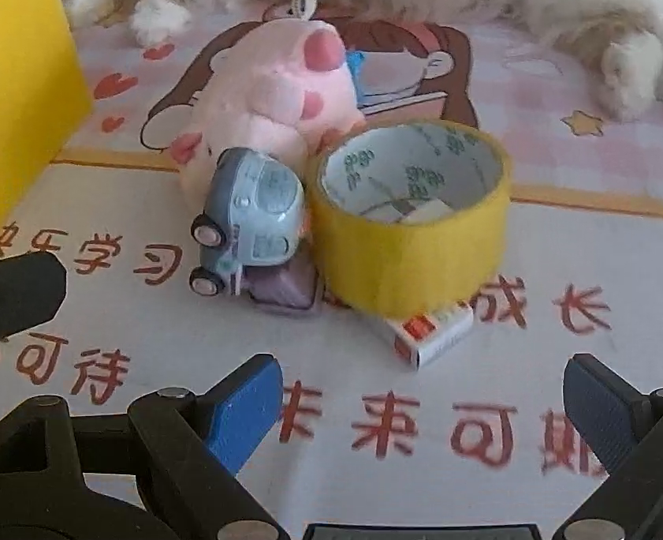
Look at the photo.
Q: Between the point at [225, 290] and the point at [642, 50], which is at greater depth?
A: The point at [642, 50].
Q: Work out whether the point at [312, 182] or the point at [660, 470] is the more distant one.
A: The point at [312, 182].
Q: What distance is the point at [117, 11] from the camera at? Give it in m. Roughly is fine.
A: About 0.47 metres.
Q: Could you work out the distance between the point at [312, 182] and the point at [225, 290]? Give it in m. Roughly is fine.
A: About 0.06 metres.
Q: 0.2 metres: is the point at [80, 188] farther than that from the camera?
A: Yes.
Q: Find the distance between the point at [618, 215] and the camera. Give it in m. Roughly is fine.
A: About 0.27 metres.
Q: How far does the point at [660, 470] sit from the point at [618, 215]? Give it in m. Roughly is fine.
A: About 0.23 metres.
